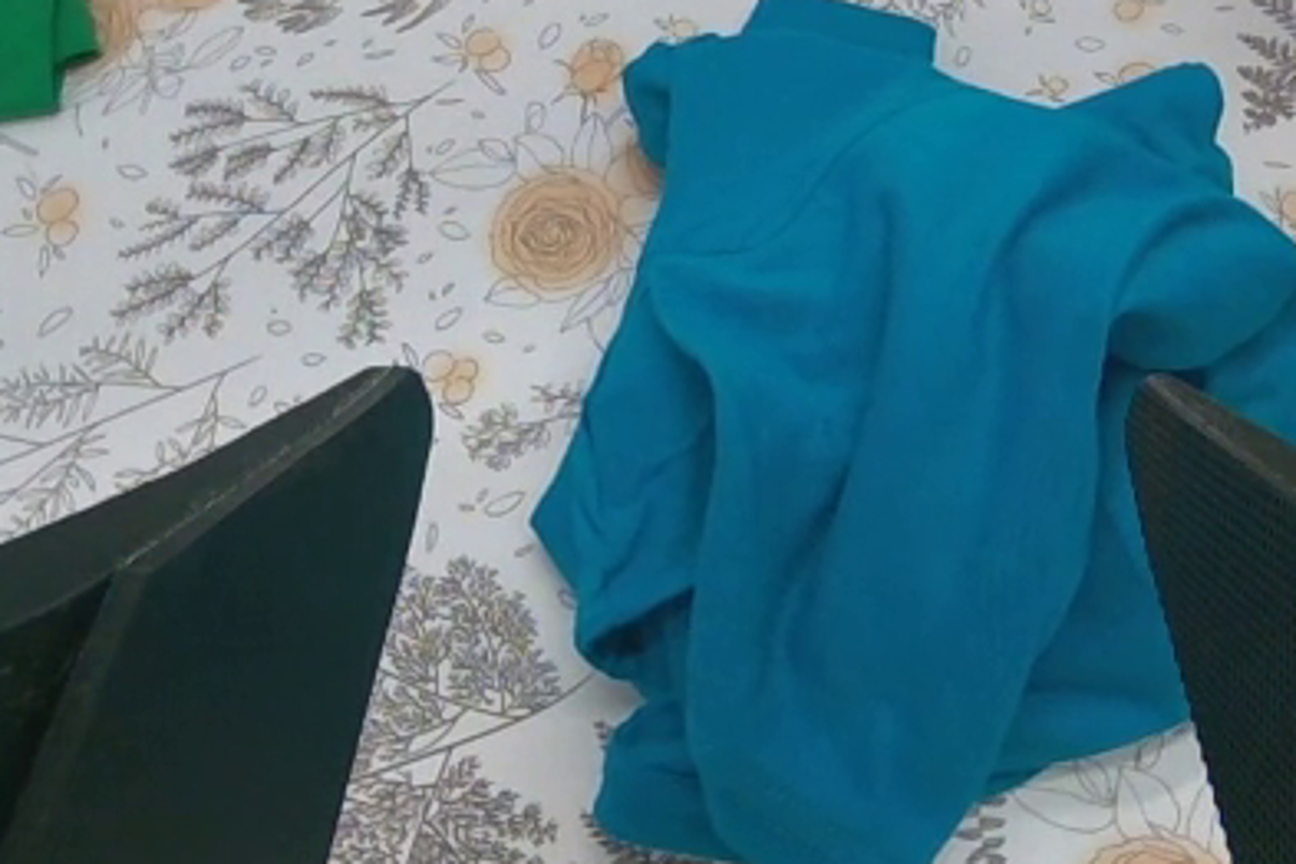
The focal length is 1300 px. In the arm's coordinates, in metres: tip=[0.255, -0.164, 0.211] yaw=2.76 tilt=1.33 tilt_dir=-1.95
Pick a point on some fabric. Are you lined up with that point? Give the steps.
Fabric: at (839, 522)
Spot straight below the gripper: (796, 612)
Offset right in the image ≈ 0.009 m
Offset up in the image ≈ 0.016 m
Image right, in the arm's axes = (cos(yaw), sin(yaw)) = (cos(2.76), sin(2.76)) = (-0.928, 0.372)
Image up, in the arm's axes = (-sin(yaw), cos(yaw)) = (-0.372, -0.928)
Move = offset right * image right + offset up * image up = 0.009 * (-0.928, 0.372) + 0.016 * (-0.372, -0.928) = (-0.014, -0.012) m
New position = tip + move = (0.255, -0.164) + (-0.014, -0.012) = (0.241, -0.176) m
Distance to move = sqrt((-0.014)^2 + (-0.012)^2) = 0.018 m
Lined up (within 0.02 m)? 0.018 < 0.02, so yes
